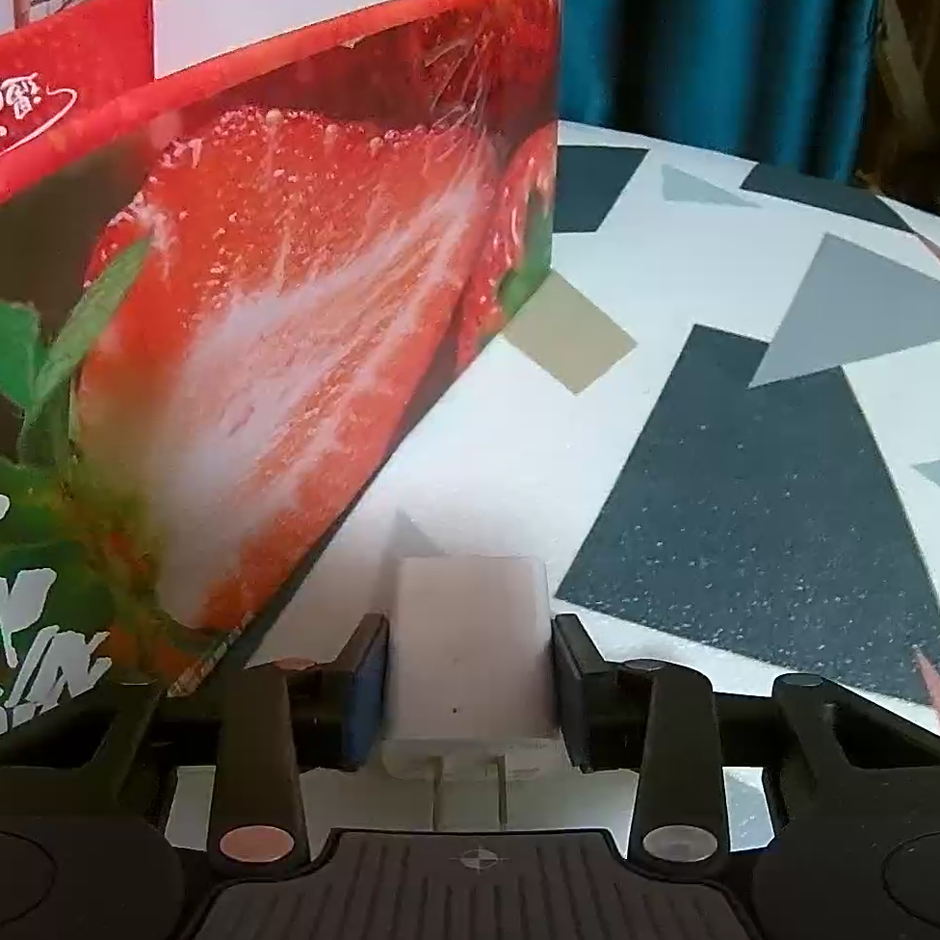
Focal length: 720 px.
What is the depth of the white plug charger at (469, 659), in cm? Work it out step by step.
Real span ≈ 4.3 cm
Endpoints: (464, 557), (476, 780)
Span in the image = √((476 − 464)² + (780 − 557)²) = 223 px
Depth = focal length × real span / span in the image = 720 × 4.3 / 223 = 13.9 cm
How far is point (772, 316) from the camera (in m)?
0.289
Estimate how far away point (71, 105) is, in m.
0.283
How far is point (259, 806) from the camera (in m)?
0.062
